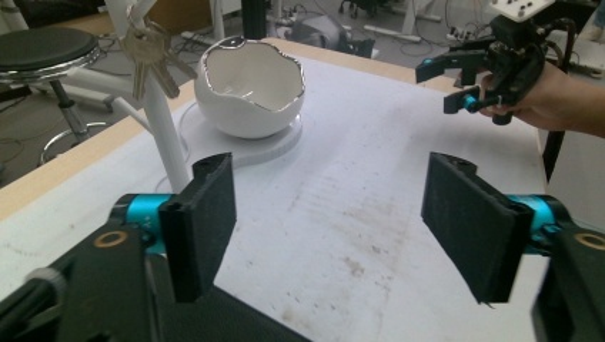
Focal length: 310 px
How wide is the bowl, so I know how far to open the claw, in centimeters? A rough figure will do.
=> roughly 12 cm
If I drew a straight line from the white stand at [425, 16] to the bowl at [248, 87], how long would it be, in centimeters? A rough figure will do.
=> It comes to 340 cm.
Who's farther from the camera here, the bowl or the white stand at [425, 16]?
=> It's the white stand.
